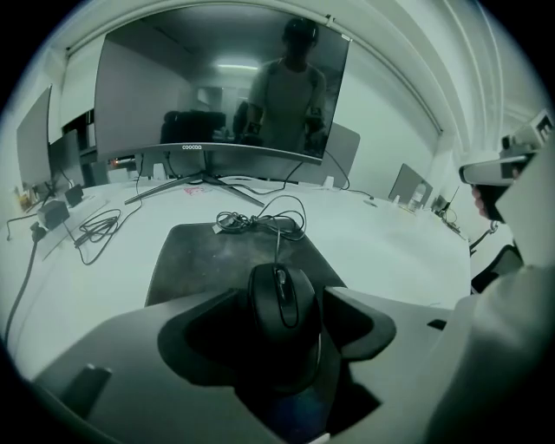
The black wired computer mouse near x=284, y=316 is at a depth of 86 mm.
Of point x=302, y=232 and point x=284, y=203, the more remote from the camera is point x=284, y=203.
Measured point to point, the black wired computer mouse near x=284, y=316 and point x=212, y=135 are 326 mm apart.
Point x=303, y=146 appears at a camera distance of 286 mm.
